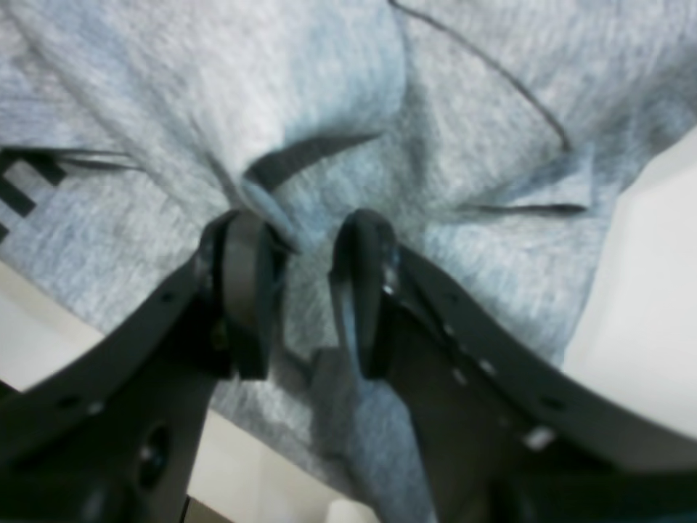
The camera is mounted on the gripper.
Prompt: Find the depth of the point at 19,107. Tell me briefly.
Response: 105 mm.

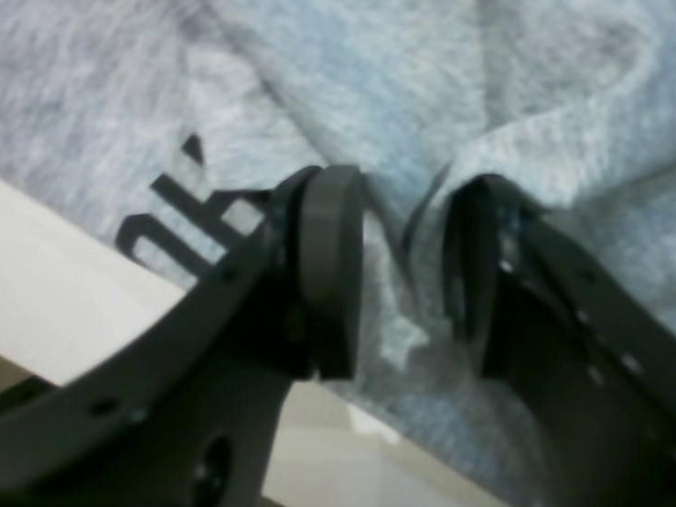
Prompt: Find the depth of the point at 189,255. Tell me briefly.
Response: 139 mm.

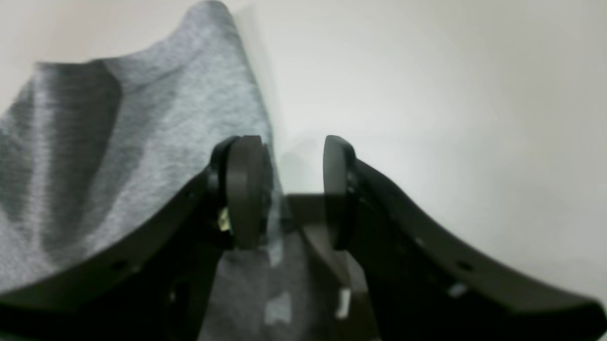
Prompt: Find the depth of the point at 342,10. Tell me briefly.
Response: 115 mm.

